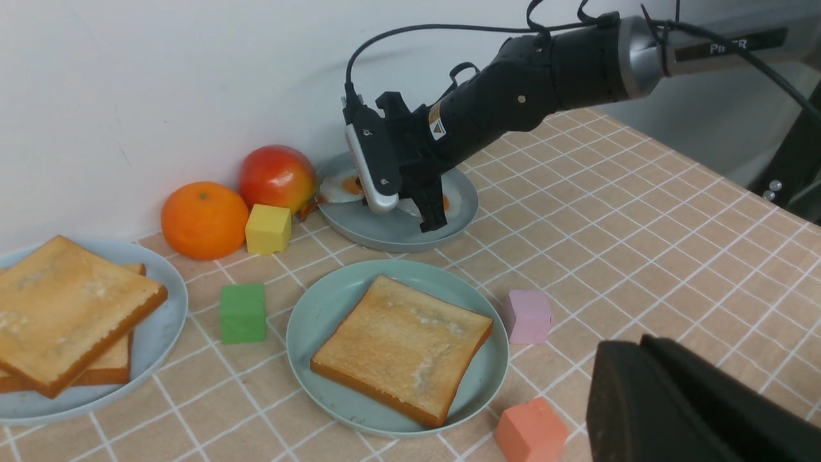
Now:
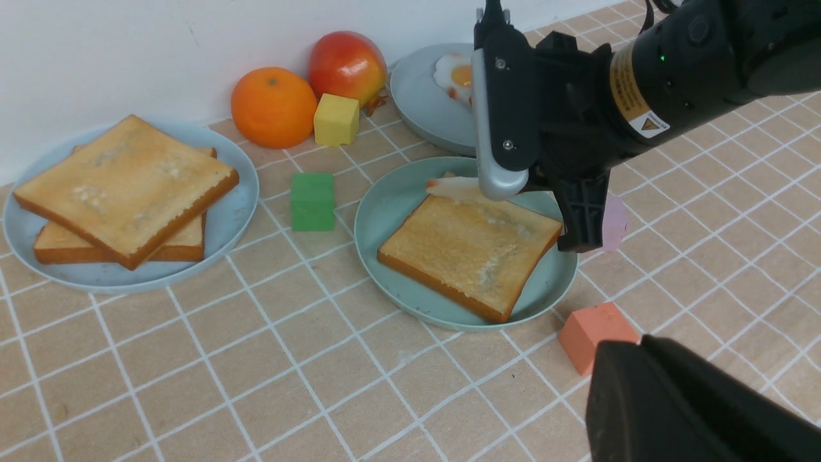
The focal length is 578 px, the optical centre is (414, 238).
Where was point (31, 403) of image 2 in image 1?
out of view
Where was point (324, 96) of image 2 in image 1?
[256, 207]
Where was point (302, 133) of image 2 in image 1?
[233, 243]
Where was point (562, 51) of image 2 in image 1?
moved
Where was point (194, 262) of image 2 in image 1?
[120, 385]
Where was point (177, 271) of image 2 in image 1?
[102, 396]
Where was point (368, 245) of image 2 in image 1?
[300, 354]
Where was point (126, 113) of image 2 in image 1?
[53, 234]
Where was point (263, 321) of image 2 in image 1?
[192, 443]
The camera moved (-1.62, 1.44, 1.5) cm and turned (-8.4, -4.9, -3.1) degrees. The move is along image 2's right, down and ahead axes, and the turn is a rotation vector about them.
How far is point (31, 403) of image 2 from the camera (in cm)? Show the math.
Same point in image 1: out of view, so can't triangulate
Estimated depth ~ 36.9 cm
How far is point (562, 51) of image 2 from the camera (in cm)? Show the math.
Same point in image 1: it moved, so can't triangulate
Estimated depth ~ 32.6 cm
